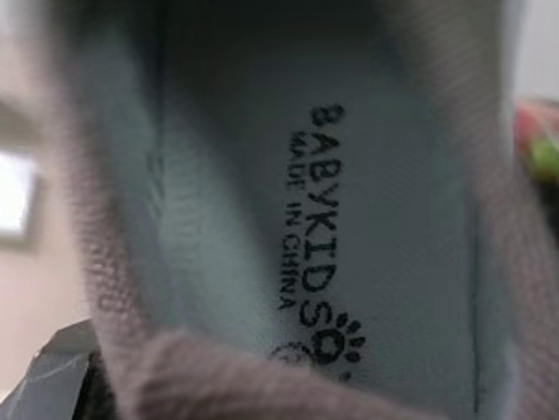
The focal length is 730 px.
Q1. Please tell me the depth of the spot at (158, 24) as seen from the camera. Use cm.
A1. The distance between the lens and the spot at (158, 24) is 9.7cm.

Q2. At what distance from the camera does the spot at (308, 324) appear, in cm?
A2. In camera coordinates, the spot at (308, 324) has a depth of 9.8cm.

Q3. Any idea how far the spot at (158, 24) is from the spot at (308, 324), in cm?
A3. Straight-line distance, the spot at (158, 24) to the spot at (308, 324): 4.4cm.

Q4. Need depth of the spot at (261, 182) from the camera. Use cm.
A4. The camera sees the spot at (261, 182) at a depth of 10.3cm.

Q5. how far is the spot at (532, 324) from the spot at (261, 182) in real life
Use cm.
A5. Measured point to point, the spot at (261, 182) and the spot at (532, 324) are 4.7cm apart.

